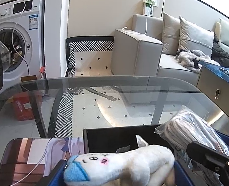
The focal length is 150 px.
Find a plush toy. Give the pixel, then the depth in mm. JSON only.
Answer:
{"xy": [123, 168], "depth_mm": 92}

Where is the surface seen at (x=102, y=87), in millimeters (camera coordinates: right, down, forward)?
(-38, -17, 470)

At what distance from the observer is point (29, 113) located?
304mm

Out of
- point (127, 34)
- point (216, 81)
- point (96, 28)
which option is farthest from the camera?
point (96, 28)

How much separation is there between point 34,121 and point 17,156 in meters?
0.100

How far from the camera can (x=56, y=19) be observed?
3.049ft

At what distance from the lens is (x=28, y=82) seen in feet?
1.416

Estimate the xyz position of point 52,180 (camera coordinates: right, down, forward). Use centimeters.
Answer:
(-4.1, 5.3, 7.5)

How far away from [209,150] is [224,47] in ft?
7.495

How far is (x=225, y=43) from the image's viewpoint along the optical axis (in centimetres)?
163.4

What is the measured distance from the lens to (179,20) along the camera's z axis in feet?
4.332

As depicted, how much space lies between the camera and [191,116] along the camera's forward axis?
15.3cm

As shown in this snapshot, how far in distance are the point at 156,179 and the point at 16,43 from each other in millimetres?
1201

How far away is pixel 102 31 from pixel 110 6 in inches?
11.81

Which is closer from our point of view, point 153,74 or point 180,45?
point 153,74

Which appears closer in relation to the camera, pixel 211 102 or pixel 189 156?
pixel 189 156

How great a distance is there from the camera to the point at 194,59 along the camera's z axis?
1.108 m

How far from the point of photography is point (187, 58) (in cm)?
110.6
